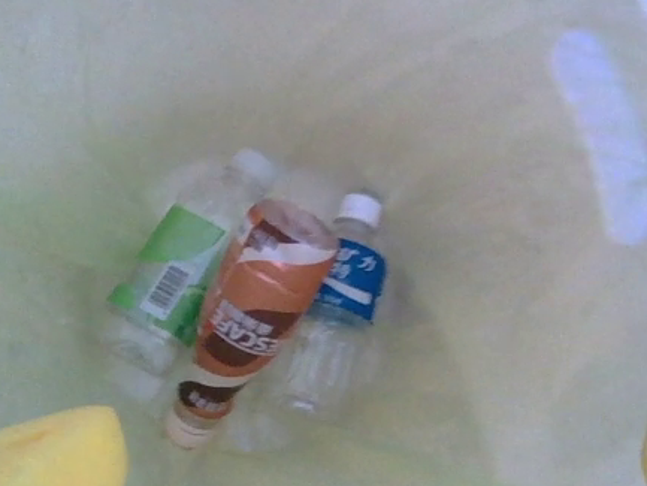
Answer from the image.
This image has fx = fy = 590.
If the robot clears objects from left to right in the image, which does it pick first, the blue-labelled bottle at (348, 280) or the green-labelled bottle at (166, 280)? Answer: the green-labelled bottle
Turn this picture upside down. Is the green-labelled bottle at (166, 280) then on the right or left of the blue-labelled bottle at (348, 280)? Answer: right
